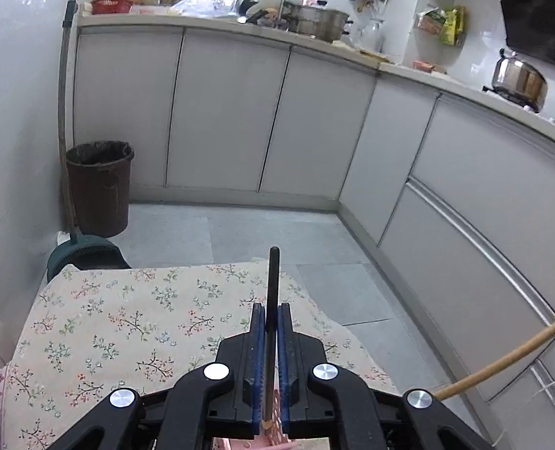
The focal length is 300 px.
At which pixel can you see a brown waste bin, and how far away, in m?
(100, 194), 0.865 m

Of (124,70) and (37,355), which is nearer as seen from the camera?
(37,355)

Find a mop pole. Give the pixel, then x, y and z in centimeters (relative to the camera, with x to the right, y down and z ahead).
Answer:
[61, 115], at (-51.7, -27.3, 55.6)

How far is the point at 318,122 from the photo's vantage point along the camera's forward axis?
1.217 m

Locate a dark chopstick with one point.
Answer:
(274, 291)

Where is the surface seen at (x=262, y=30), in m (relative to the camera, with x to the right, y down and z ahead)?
(-0.051, -0.712, 0.934)

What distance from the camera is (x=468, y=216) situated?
75.0 centimetres

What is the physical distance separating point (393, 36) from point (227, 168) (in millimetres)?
1228

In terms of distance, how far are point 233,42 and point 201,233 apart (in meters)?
0.739

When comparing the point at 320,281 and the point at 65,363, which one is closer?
the point at 65,363

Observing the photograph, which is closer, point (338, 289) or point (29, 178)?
point (29, 178)

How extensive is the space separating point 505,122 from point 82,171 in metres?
1.244

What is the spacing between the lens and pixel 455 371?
0.739 metres

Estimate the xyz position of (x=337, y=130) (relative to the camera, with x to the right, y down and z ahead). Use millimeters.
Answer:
(260, -414, 1256)

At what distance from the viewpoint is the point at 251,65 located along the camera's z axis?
101.2 cm

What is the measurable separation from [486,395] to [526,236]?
17.84 inches

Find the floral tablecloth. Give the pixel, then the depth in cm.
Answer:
[117, 330], 40.4 cm

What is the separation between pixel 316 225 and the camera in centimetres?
138.2

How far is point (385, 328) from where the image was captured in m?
0.910

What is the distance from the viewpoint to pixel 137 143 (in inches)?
41.61

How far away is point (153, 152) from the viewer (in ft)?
3.607
